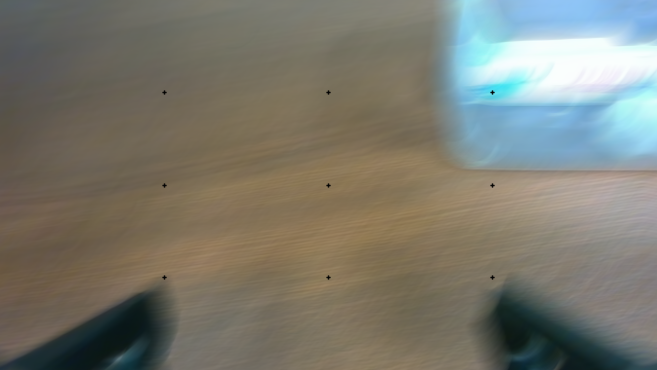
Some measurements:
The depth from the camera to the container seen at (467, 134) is 0.260 metres.
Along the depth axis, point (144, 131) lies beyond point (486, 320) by 0.115 metres.
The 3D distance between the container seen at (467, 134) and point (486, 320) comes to 0.140 metres.
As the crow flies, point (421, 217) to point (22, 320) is 0.262 metres.
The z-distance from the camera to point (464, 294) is 0.192 metres.
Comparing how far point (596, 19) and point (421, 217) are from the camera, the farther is point (596, 19).
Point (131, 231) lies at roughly 0.237 metres from the camera.
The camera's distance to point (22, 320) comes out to 0.207 metres.
